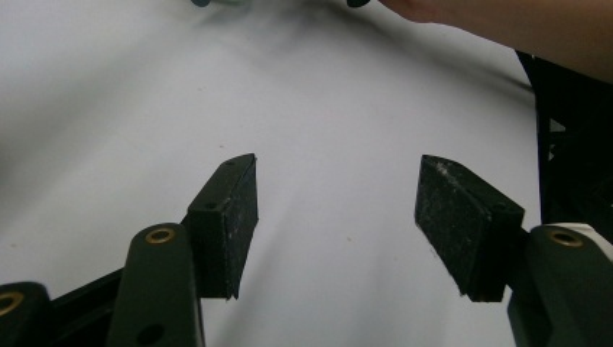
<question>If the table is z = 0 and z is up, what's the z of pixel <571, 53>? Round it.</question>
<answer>6 cm</answer>
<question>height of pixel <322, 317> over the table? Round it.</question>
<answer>0 cm</answer>
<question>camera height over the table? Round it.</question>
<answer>17 cm</answer>
